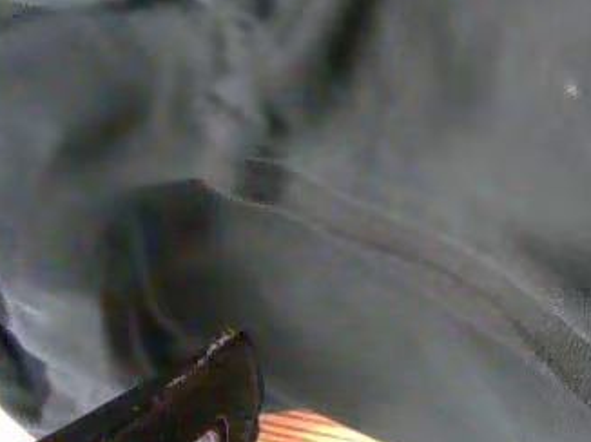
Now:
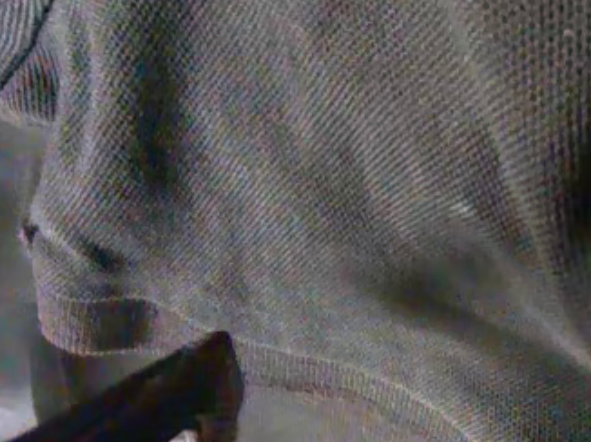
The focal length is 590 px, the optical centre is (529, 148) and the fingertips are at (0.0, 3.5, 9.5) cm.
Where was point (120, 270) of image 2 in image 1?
[281, 137]
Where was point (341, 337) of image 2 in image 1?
[439, 206]
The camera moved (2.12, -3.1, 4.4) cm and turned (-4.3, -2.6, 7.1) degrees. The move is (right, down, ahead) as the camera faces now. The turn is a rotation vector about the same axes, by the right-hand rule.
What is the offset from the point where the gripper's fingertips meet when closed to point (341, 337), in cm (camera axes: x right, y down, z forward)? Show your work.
Same point in image 1: (439, 206)
Lens distortion: small
With the camera's turn undone = (439, 206) rotated by (4.3, 2.6, -7.1) degrees = (472, 170)
Shift in y = 170 - 337 = -167 px
Pixels from centre = 170 - 148 = 22 px
Depth = (focal length * move down - pixels from centre * move ahead) / shift = (590 * (-3.1) - 22 * 4.4) / (-167) = (-1829 - 96.8) / (-167) = -1925.8 / (-167) = 11.5 cm
Right of the camera = (x - centre x) * depth / focal length = (341 - 529) * 11.5 / 590 = -3.7 cm
Down from the camera = (y - centre y) * depth / focal length = (337 - 148) * 11.5 / 590 = 3.7 cm
Offset = (right, down, depth) - fingertips = (-3.7, 3.7, 11.5) - (0.0, 3.5, 9.5) = (-3.7, 0.2, 2.0) cm
Between the fingers? no
